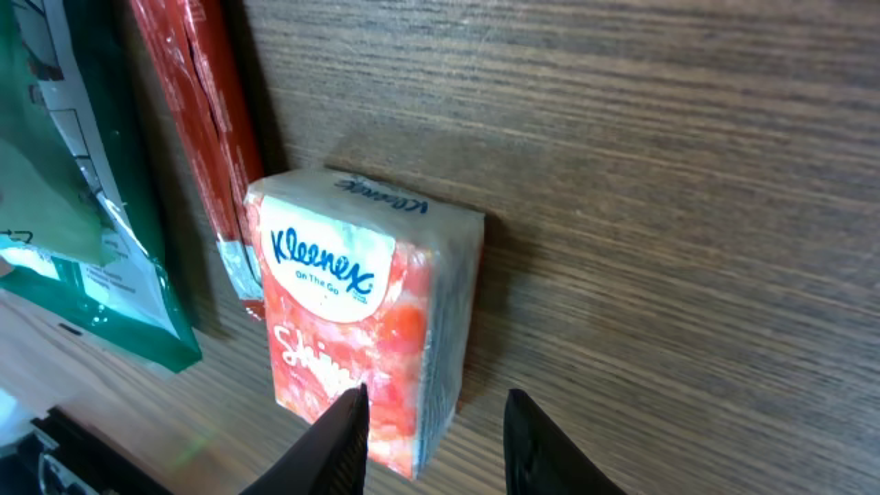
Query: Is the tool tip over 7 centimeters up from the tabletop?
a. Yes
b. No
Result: b. No
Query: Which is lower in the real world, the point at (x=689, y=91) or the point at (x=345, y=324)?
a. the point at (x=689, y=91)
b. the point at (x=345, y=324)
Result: a. the point at (x=689, y=91)
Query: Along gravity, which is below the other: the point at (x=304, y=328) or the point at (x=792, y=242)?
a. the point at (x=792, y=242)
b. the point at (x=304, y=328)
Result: a. the point at (x=792, y=242)
